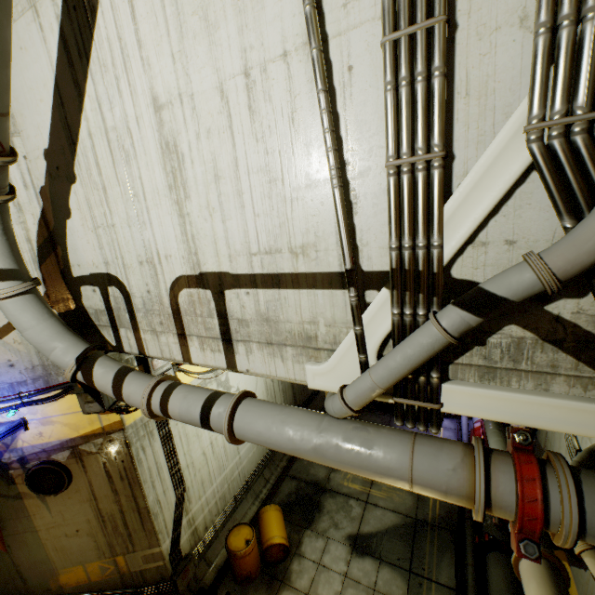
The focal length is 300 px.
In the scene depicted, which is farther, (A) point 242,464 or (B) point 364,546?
(A) point 242,464

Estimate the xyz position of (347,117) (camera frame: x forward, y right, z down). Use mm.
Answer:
(2555, 427, -1545)

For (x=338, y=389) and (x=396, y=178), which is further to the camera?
(x=338, y=389)

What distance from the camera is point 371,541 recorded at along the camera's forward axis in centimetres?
855

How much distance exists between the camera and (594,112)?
1799 millimetres

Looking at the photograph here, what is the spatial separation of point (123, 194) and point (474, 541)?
10.9 metres

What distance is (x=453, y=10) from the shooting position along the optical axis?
6.78 ft

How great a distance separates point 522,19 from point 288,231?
2247 mm

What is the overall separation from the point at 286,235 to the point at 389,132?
4.34 feet

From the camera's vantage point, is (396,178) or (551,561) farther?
(551,561)

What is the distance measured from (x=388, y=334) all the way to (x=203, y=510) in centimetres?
841

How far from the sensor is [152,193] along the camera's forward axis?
3.82 m

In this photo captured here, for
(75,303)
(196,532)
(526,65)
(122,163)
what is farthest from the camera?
(196,532)

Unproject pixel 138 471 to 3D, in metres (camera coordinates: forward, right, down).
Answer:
(6.49, -3.46, 3.80)

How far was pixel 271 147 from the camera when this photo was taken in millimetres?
2930

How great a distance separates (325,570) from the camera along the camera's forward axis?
314 inches

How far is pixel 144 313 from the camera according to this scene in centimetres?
461

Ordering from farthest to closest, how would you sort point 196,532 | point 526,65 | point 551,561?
point 196,532 > point 551,561 > point 526,65

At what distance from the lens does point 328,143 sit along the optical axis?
8.34ft

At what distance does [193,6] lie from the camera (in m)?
2.88

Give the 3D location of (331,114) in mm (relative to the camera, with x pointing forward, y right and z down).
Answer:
(2508, 286, -1540)

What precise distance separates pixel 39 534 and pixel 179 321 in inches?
260

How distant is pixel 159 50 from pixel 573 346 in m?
4.79
